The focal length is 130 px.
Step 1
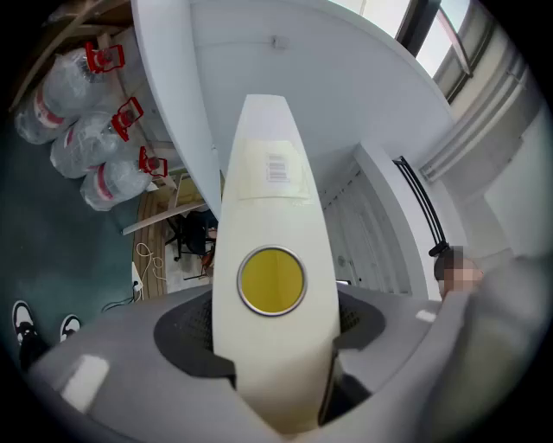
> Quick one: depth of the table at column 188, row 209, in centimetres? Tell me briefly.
Looks like 72 centimetres.
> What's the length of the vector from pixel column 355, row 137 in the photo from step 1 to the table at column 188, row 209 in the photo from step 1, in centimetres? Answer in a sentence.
My estimate is 178 centimetres.
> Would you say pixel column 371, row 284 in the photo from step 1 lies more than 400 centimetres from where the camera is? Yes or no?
no
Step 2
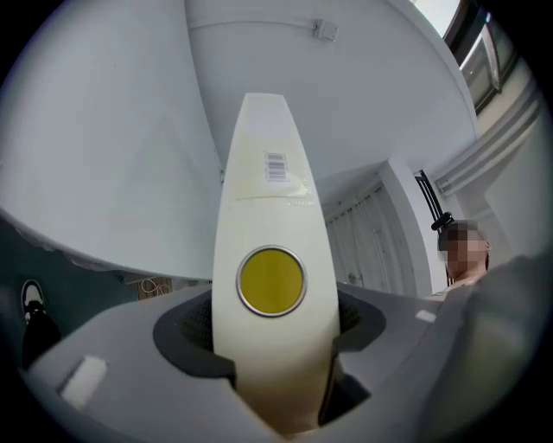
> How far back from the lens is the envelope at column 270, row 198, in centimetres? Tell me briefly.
10 centimetres or so.
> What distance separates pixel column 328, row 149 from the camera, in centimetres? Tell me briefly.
Depth: 89 centimetres.
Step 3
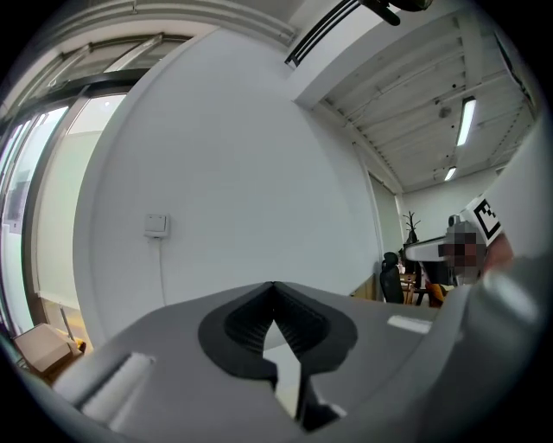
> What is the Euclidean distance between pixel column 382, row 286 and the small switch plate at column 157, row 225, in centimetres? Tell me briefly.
Around 176 centimetres, point to point.
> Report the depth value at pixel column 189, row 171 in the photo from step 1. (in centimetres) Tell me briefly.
About 41 centimetres from the camera.
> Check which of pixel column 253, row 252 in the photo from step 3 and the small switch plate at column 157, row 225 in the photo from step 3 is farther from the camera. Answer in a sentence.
The more distant is pixel column 253, row 252 in the photo from step 3.
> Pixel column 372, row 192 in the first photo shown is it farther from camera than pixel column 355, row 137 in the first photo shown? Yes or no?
yes
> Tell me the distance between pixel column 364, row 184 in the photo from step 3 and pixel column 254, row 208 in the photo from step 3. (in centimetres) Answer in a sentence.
My estimate is 147 centimetres.
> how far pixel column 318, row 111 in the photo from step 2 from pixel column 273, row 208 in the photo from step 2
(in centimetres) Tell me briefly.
Just about 80 centimetres.
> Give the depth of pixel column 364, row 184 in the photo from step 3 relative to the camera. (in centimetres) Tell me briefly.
Somewhere near 139 centimetres.
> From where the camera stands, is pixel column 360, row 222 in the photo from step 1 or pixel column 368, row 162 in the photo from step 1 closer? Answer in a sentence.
Pixel column 368, row 162 in the photo from step 1 is in front.
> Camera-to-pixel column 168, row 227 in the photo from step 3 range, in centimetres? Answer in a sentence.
That's 37 centimetres.
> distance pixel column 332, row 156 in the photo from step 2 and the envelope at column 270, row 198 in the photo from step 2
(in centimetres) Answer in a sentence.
It's about 112 centimetres.
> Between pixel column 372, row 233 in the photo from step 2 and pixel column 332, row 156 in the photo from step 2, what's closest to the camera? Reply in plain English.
Looks like pixel column 332, row 156 in the photo from step 2.
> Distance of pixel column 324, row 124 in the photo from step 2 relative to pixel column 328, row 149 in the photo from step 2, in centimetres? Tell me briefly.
About 24 centimetres.
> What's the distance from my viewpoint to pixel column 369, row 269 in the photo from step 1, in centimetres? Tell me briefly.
186 centimetres.
